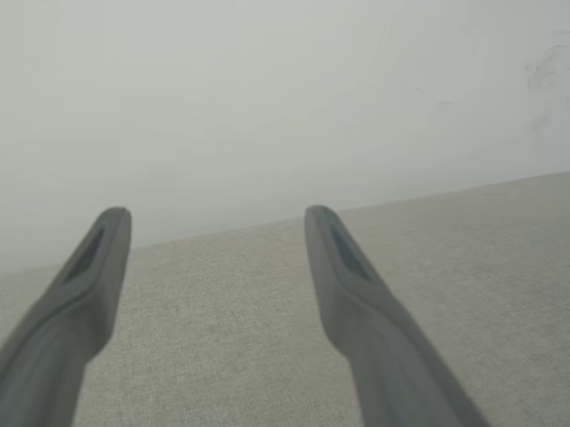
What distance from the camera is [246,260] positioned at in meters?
0.420

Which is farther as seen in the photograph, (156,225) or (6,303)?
(156,225)

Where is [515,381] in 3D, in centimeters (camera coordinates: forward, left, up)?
(29.2, -14.1, -10.3)

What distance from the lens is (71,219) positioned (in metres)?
0.565

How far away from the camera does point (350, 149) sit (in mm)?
686

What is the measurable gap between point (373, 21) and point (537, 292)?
0.411 meters

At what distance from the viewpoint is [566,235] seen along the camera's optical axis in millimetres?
452

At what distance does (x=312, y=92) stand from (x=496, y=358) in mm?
422

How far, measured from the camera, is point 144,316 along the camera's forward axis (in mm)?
344

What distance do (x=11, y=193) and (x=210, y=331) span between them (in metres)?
0.368

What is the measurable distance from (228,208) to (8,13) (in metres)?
0.369

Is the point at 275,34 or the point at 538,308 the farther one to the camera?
the point at 275,34

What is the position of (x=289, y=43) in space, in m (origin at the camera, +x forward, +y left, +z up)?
(0.577, -0.005, 0.225)

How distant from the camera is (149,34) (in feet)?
1.655

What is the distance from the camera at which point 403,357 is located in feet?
0.227

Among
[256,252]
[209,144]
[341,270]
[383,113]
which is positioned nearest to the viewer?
[341,270]

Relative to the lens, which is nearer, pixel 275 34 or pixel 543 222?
pixel 543 222

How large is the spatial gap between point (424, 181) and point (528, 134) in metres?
0.215

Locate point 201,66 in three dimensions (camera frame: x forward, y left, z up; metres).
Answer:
(0.544, 0.106, 0.188)

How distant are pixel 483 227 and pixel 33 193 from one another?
525 millimetres

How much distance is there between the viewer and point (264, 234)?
470 mm

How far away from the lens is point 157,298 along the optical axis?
14.36 inches

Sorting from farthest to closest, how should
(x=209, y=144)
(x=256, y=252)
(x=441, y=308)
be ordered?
(x=209, y=144), (x=256, y=252), (x=441, y=308)
